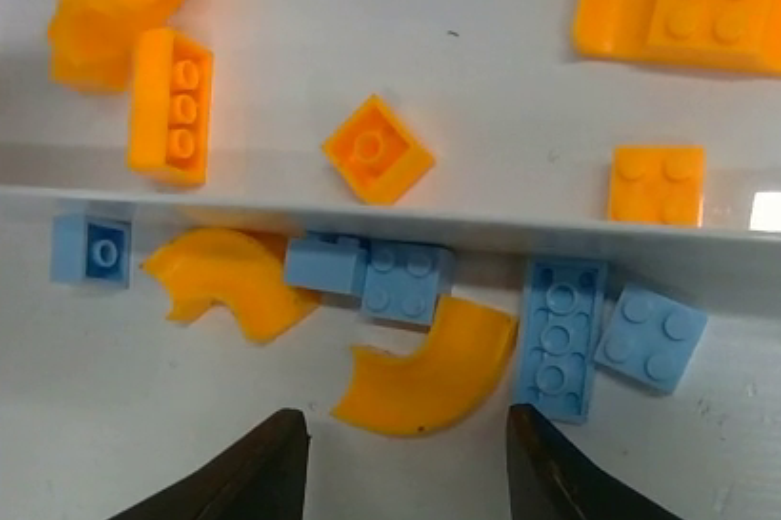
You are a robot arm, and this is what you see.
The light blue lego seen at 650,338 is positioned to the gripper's right.
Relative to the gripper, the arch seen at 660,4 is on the right.
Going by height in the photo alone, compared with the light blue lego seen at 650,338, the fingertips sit lower.
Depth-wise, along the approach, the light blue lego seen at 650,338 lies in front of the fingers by 0.5 cm.
